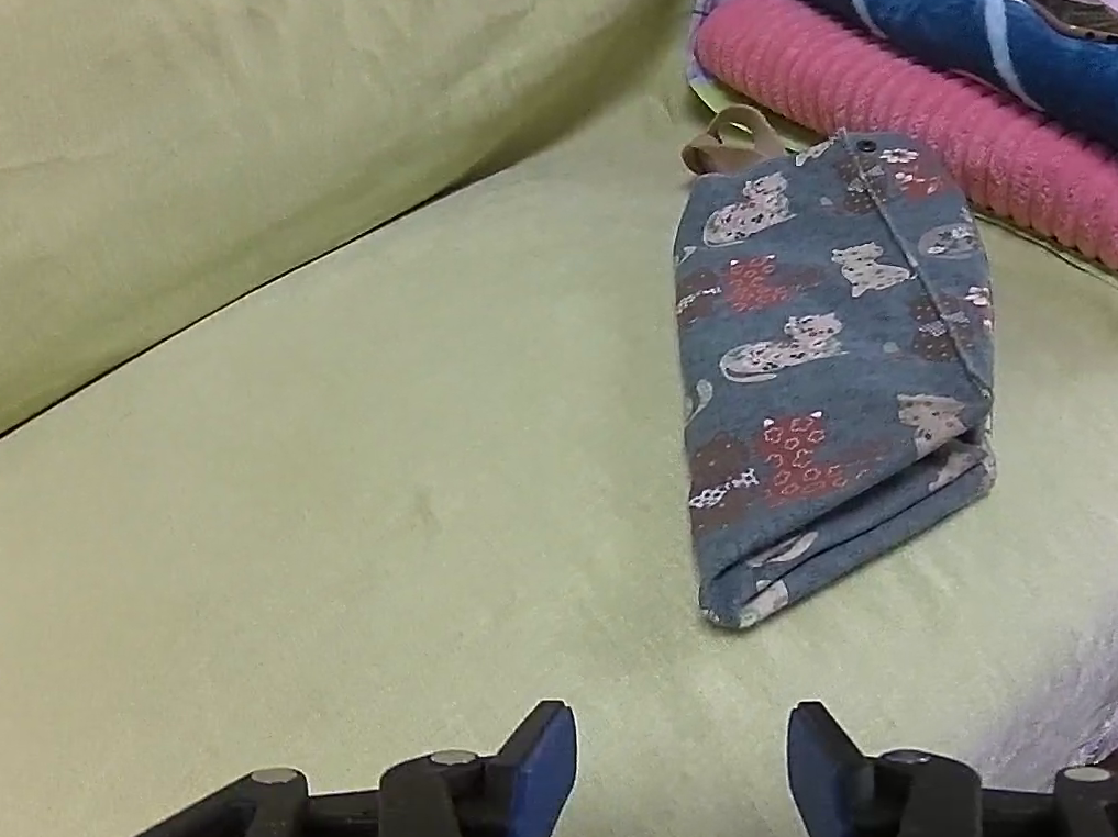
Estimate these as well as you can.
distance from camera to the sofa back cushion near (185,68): 425 mm
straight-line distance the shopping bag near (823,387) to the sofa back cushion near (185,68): 490 mm
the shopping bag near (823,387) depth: 327 mm
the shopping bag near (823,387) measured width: 133 mm
